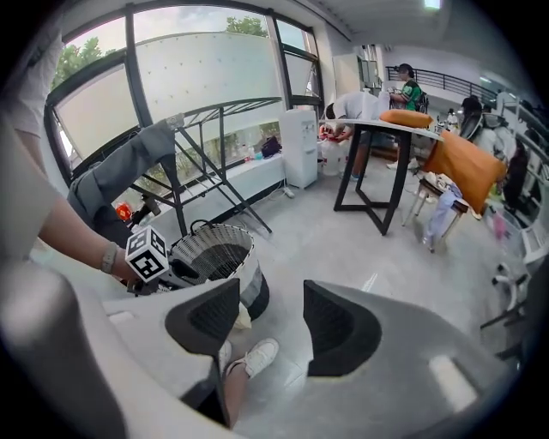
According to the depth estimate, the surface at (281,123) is 111.8 cm from the camera.
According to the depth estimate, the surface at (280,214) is 117.6 cm from the camera.
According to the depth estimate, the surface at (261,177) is 131.7 cm from the camera.
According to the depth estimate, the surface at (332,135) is 146.0 cm from the camera.
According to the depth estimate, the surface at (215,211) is 113.7 cm from the camera.
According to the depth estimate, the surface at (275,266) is 80.3 cm from the camera.
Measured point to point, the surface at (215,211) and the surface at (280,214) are 59.3 cm apart.
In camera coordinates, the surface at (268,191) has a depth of 147.2 cm.
